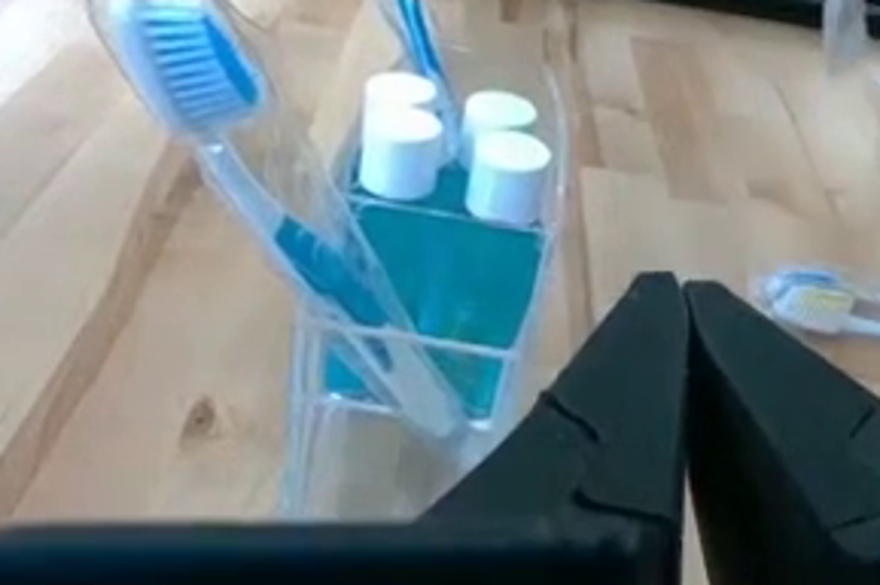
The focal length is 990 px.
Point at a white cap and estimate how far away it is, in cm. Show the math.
Position in the image: (510, 153)
Edges: (500, 220), (516, 133)
Span in the image = √((516 − 500)² + (220 − 133)²) = 88 px
Real span ≈ 2.6 cm
Depth = focal length × real span ÷ span in the image = 990 × 2.6 ÷ 88 = 29.2 cm
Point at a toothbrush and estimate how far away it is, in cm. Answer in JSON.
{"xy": [172, 41], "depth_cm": 16.4}
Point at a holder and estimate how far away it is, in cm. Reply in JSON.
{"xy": [464, 263], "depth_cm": 29.0}
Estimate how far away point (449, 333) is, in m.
0.292
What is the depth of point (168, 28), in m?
0.163
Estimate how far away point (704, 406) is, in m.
0.087
